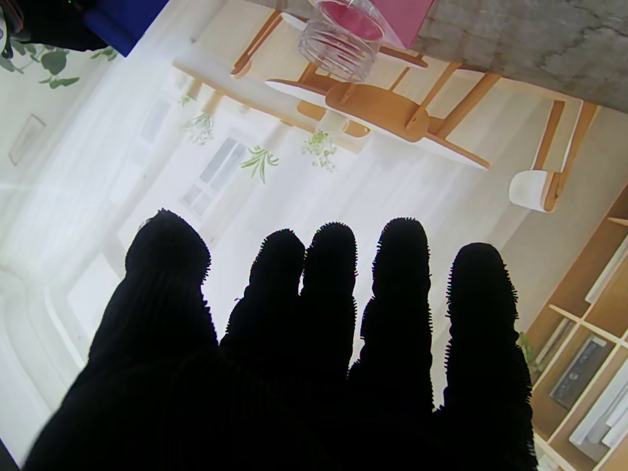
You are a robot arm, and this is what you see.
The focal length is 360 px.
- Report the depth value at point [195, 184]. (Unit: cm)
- ~65.5 cm
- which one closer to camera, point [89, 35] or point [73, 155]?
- point [89, 35]
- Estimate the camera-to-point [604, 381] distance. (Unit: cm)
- ~33.9 cm
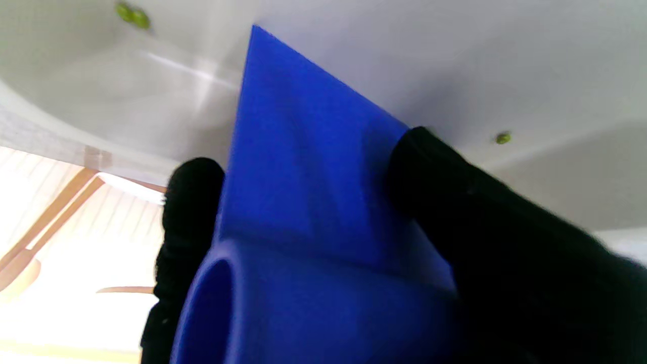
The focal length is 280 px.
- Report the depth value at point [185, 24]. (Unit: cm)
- ~9.4 cm
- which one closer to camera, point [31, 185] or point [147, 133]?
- point [147, 133]
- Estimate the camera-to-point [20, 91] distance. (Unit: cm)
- ~7.8 cm
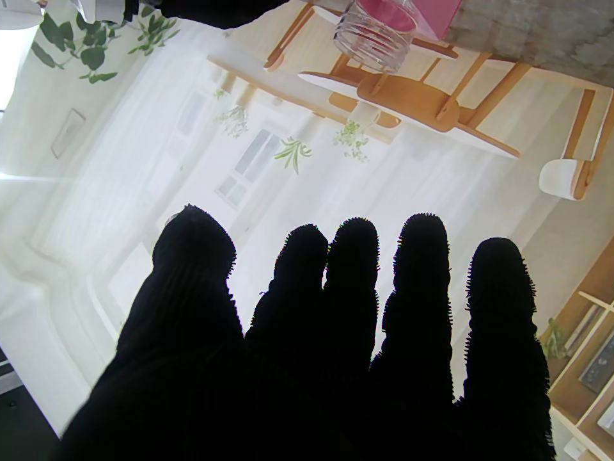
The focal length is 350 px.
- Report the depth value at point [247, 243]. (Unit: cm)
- ~59.5 cm
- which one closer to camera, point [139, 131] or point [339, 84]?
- point [339, 84]
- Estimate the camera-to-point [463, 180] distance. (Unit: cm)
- ~44.2 cm
